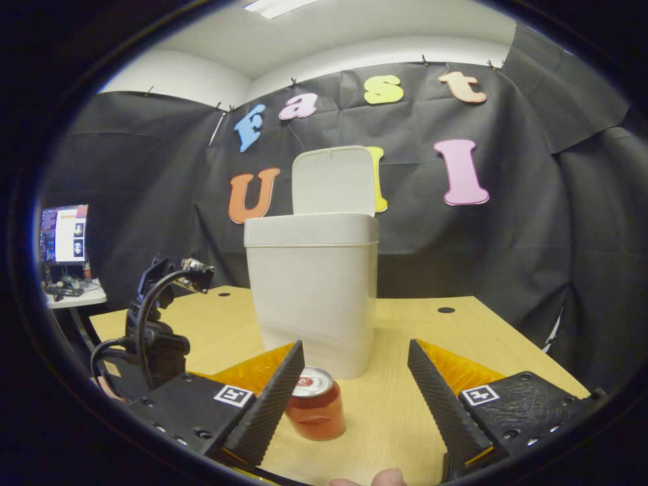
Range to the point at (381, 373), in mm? 296 millimetres from the camera.
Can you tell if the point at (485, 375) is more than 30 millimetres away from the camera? Yep.
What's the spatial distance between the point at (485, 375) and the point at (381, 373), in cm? It's about 29.2 centimetres.
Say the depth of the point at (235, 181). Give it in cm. 105.6 centimetres.
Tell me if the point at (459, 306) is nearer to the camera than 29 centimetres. Nope.
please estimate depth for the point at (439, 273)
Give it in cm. That's 66.0 centimetres.
